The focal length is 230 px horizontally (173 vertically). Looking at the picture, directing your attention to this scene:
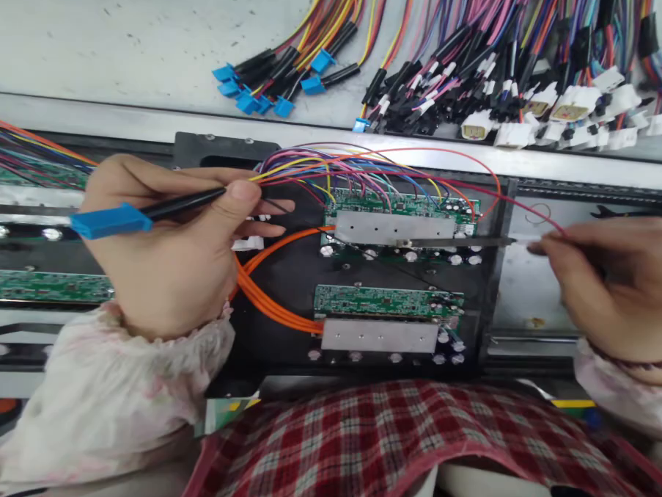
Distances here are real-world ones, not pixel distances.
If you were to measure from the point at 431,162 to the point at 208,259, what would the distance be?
0.23 meters

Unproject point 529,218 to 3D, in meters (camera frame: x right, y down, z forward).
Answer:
(0.315, -0.063, 0.303)

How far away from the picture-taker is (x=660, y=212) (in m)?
0.26

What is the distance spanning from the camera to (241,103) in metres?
0.25

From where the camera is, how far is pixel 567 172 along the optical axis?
0.644ft

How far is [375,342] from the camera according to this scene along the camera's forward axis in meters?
0.22

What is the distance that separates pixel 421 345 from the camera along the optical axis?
0.697ft

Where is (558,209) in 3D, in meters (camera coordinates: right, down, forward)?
(0.364, -0.083, 0.297)

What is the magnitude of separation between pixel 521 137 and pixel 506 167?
0.04m

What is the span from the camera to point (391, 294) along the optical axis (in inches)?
9.56

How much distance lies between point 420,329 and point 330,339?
0.09 metres

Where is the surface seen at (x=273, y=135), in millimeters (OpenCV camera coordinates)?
(-50, -139, 228)

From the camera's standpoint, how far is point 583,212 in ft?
0.96

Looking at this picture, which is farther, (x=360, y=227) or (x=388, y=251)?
(x=388, y=251)

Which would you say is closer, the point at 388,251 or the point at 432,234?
the point at 432,234

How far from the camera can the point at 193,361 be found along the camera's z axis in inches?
6.92

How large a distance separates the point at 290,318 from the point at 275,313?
0.02m

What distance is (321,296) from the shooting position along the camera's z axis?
254mm

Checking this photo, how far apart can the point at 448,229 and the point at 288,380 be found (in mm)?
276

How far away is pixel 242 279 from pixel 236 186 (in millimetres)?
131
